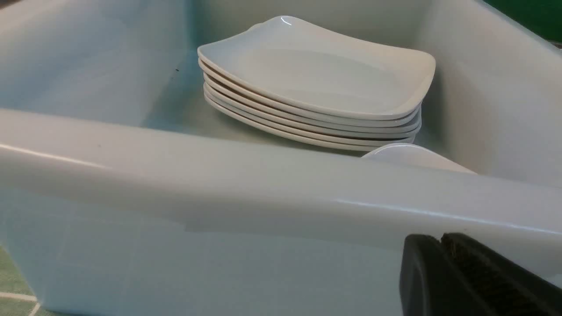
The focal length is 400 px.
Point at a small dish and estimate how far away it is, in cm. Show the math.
Pixel: (332, 73)
Edge pixels: (218, 41), (423, 96)
Span in pixels = sqrt((423 - 218)^2 + (96 - 41)^2) = 212 px
Physical span ≈ 23.3 cm
Distance from the camera = focal length * physical span / span in pixels = 400 * 23.3 / 212 = 44.0 cm
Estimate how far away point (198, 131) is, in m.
0.419
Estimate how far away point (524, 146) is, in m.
0.330
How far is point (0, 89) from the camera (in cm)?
21.3
